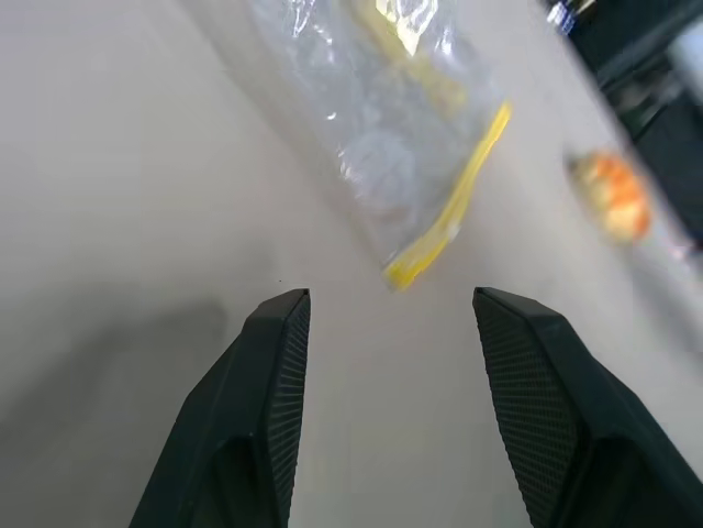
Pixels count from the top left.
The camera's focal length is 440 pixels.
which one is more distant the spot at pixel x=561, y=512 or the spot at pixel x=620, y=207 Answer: Looks like the spot at pixel x=620, y=207.
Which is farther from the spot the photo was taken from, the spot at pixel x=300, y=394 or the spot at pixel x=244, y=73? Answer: The spot at pixel x=244, y=73 sits farther back.
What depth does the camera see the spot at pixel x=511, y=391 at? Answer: Approximately 8.1 centimetres.
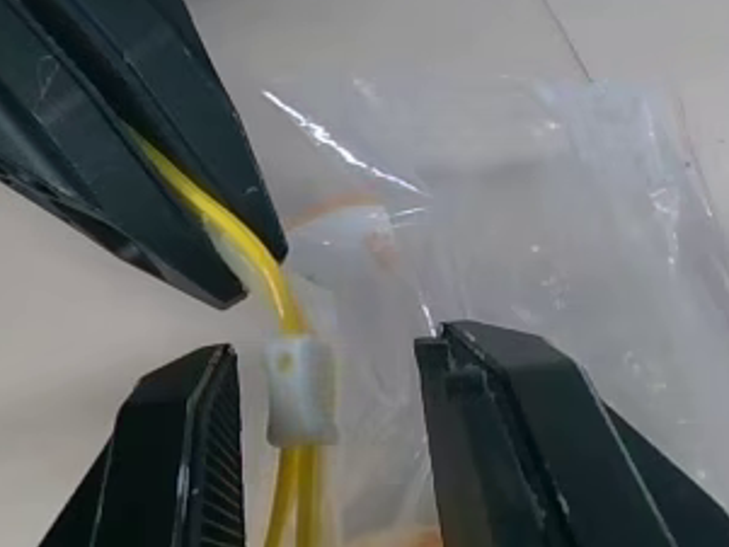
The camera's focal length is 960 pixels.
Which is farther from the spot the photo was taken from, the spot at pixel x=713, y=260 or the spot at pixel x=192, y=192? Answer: The spot at pixel x=713, y=260 sits farther back.
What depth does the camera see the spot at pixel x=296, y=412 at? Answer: Approximately 10.0 centimetres.
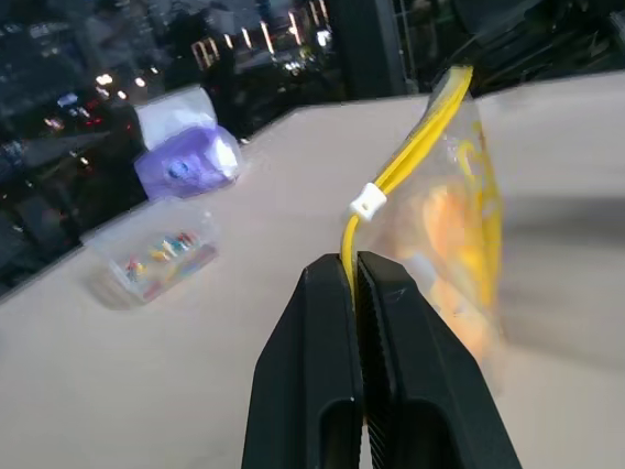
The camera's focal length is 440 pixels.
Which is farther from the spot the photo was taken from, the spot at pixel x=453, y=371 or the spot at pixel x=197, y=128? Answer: The spot at pixel x=197, y=128 sits farther back.
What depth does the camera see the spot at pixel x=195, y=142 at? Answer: Approximately 53.9 centimetres.
